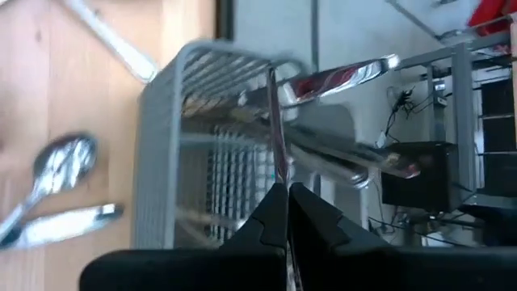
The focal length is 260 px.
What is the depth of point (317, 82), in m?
0.178
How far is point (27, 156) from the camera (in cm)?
21.8
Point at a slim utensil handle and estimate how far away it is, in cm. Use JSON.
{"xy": [139, 63], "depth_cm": 27.3}
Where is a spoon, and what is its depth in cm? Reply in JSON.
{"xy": [65, 160], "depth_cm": 21.7}
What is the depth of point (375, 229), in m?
2.013
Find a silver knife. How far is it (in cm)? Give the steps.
Location: (52, 229)
Endpoints: (58, 214), (64, 239)
Size in the image = sqrt((64 - 58)**2 + (239 - 214)**2) = 26 px
Real size ~ 2.4 cm
Distance from the camera = focal length * real size / size in the image = 260 * 2.4 / 26 = 24.0 cm
